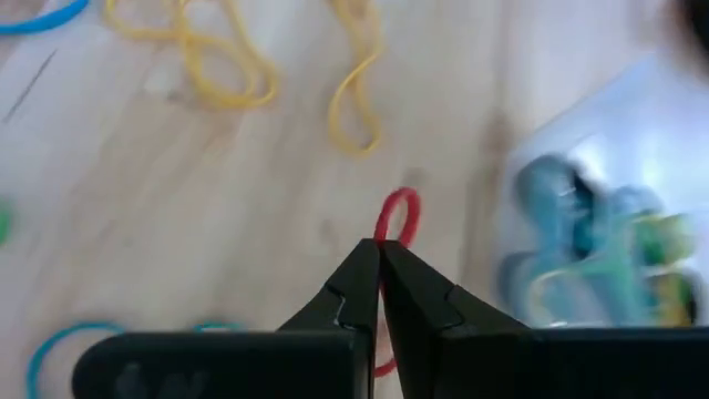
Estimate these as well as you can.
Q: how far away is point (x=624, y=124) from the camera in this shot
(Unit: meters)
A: 0.285 m.
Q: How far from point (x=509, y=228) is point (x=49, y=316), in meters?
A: Somewhere around 0.213 m.
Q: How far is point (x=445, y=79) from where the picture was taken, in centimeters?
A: About 22.5 cm from the camera.
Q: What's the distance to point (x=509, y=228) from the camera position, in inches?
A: 8.1 in.
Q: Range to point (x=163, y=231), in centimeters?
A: The depth is 14.6 cm.
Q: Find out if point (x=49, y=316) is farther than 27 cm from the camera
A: no
